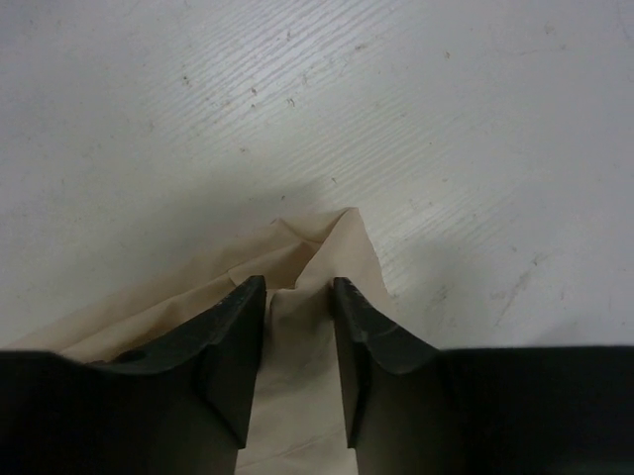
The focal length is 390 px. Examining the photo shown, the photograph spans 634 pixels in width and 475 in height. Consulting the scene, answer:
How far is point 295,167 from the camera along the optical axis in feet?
0.651

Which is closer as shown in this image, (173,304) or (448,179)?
(173,304)

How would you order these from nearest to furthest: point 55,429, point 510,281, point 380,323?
point 55,429 → point 380,323 → point 510,281

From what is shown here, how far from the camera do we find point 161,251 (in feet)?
0.638

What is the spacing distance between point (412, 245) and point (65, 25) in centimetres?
19.7

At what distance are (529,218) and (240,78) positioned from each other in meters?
0.183

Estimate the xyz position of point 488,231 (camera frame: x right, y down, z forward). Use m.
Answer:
(0.100, -0.007, 0.229)

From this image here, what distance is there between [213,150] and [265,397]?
0.400 ft

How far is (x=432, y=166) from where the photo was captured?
0.699ft

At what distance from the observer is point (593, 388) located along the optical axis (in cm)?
3.2

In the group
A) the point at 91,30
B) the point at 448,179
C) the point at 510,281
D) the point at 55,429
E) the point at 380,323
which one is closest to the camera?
the point at 55,429

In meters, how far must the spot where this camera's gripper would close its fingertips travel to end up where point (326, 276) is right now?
0.025

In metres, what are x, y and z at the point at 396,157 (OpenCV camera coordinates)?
(0.041, -0.046, 0.208)

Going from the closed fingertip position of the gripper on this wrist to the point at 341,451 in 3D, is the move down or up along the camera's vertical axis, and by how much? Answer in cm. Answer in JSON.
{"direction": "down", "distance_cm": 10.2}

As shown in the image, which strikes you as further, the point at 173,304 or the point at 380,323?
the point at 173,304

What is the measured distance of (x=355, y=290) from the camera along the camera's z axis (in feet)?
0.412

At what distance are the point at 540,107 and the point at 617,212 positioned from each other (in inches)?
3.57

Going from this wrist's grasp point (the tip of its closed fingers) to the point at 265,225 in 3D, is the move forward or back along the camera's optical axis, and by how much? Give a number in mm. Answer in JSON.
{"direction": "forward", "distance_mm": 52}

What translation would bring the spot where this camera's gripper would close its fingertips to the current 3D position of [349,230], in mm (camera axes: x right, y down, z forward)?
(21, -23, 51)

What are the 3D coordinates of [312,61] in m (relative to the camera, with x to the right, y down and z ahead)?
(-0.003, -0.089, 0.188)

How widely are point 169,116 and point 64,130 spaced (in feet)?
0.152

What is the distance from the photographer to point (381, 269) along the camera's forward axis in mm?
220

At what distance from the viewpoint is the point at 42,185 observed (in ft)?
0.581

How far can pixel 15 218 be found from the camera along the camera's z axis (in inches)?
7.01

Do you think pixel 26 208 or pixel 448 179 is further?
pixel 448 179

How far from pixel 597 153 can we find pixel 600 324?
116 mm

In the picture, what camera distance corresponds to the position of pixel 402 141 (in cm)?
20.6
